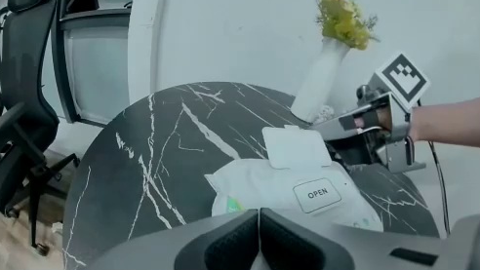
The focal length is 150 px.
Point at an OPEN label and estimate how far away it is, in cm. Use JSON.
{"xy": [317, 194], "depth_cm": 12.8}
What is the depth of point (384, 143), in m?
0.168
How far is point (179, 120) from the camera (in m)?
0.246
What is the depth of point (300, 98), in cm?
41.2
